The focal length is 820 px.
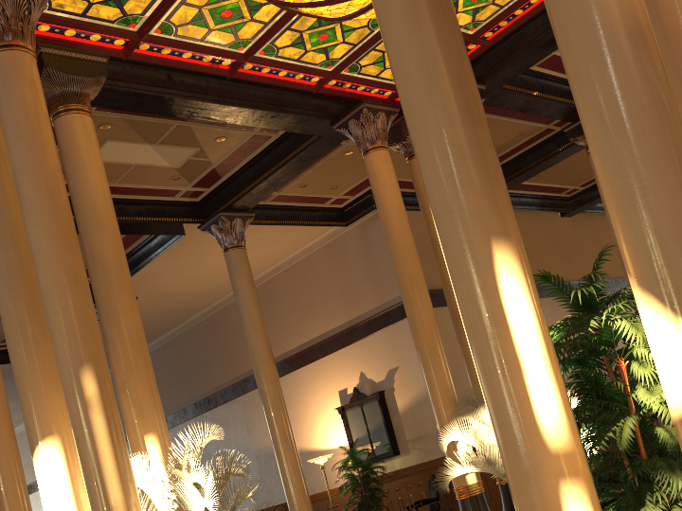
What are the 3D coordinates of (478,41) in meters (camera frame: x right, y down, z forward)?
(1.69, -2.64, 10.53)

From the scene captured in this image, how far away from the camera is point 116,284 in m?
7.77

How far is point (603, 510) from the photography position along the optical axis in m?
3.74

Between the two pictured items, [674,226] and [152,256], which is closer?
[674,226]

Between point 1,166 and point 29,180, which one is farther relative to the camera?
point 1,166

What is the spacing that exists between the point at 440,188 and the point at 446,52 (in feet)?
1.97

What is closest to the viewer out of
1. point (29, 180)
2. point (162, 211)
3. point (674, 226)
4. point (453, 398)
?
point (674, 226)

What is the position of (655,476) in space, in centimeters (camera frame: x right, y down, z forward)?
(144, 100, 354)

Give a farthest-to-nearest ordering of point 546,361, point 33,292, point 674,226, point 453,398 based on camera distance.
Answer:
point 453,398 → point 33,292 → point 546,361 → point 674,226

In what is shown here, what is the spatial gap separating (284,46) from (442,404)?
452 centimetres

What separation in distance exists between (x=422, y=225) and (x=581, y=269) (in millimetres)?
5129

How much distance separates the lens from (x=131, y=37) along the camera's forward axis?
8.77m

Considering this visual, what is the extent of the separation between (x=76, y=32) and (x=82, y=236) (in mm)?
2035

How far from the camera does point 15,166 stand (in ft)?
22.5

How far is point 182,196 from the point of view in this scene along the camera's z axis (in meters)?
13.1

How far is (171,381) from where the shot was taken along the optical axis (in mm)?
21592

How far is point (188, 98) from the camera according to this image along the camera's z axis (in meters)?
9.68

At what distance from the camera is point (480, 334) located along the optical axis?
343 cm

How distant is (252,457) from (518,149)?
370 inches

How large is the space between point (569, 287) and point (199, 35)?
20.2 ft

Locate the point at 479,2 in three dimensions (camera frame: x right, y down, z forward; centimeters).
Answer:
(156, -286, 974)

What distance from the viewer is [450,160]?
11.7 feet

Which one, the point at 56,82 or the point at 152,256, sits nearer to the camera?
the point at 56,82
